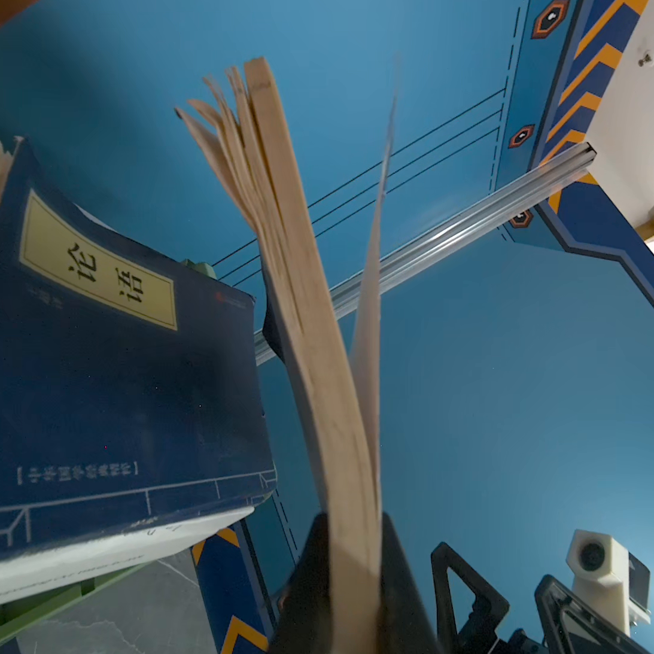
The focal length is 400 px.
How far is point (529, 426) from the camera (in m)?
0.671
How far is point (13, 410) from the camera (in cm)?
12.3
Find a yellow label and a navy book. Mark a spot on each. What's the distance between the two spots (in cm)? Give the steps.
Yellow label: pixel (57, 252), depth ≈ 16.1 cm
Navy book: pixel (117, 431), depth ≈ 15.9 cm
Offset in the image plane ≈ 7.1 cm
Depth offset = 16.1 - 15.9 = 0.2 cm
Straight-line distance = √(offset in the image plane² + depth offset²) = √(7.1² + 0.2²) = 7.1 cm
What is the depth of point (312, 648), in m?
0.059
